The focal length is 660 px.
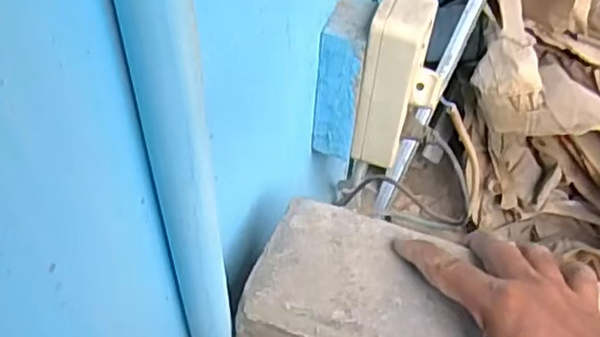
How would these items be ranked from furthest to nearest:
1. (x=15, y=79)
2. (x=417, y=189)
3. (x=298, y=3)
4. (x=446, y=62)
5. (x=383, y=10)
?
(x=417, y=189) → (x=446, y=62) → (x=383, y=10) → (x=298, y=3) → (x=15, y=79)

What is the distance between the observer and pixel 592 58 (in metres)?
0.875

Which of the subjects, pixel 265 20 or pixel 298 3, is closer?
pixel 265 20

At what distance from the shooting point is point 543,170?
1.020 m

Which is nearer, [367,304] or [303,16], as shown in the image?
[367,304]

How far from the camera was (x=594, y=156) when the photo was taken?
3.124 feet

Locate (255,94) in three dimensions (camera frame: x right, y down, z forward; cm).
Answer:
(-2.6, -4.5, 40.3)

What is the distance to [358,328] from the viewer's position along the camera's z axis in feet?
1.251

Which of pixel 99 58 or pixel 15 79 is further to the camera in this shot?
pixel 99 58

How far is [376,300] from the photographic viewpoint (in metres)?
0.395

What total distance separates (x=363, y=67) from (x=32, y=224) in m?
0.342

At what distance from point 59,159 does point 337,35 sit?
0.320 m

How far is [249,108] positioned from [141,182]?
0.123 m

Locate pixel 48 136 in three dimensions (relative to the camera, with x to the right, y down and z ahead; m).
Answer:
(-0.080, -0.010, 0.217)

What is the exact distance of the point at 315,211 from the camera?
17.44 inches

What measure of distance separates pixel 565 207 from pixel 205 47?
0.807 m

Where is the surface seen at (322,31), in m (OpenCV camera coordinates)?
(0.018, -0.105, 0.513)

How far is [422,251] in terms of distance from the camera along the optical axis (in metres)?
0.395

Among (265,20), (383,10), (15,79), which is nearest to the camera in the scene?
(15,79)

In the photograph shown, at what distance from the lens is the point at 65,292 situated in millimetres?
255

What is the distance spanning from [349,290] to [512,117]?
21.49 inches

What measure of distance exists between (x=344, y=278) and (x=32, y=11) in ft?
0.860

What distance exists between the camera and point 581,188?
38.79 inches
